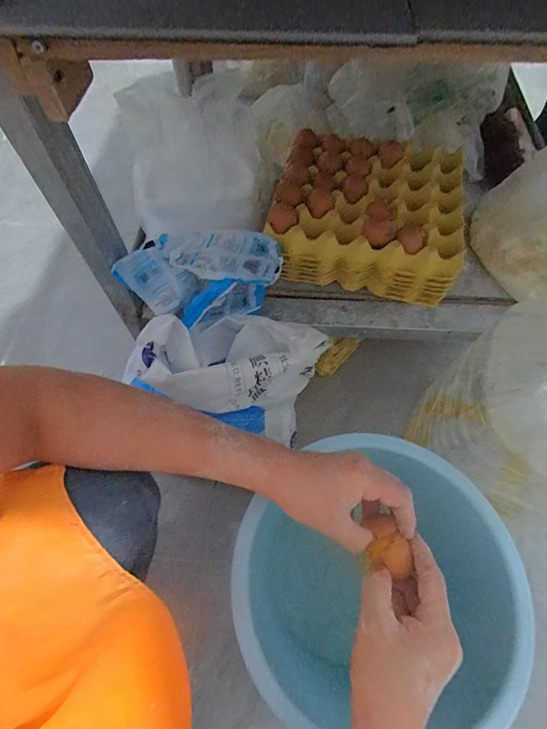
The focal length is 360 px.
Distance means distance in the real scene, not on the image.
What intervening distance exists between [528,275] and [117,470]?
676 millimetres

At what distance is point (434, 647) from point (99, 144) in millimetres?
764

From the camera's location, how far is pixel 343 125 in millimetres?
718

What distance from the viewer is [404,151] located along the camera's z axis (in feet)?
2.132

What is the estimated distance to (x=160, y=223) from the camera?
0.554 meters

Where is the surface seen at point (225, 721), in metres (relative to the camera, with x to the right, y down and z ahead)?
(-0.074, 0.552, 0.560)

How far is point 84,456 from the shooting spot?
12.34 inches

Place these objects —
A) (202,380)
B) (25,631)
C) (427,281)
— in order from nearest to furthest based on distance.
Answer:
1. (25,631)
2. (202,380)
3. (427,281)

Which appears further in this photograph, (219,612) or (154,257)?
(219,612)

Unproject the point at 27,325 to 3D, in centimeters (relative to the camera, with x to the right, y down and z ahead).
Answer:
(-67.0, -10.7, 98.8)

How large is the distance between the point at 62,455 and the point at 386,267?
482 millimetres

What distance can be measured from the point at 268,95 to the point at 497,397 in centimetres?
78.0

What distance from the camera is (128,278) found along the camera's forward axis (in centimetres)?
52.8

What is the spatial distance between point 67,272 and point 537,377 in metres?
1.081

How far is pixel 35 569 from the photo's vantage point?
0.298 m

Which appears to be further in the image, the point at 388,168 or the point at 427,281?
the point at 388,168

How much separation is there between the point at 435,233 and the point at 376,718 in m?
0.567

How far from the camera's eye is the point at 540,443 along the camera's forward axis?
39.9cm

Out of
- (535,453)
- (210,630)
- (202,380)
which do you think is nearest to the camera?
(535,453)

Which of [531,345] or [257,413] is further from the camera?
[257,413]

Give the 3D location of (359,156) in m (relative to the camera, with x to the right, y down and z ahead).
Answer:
(0.152, -0.368, 0.642)

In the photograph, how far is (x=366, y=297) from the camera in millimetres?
638

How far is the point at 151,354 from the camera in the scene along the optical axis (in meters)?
0.503
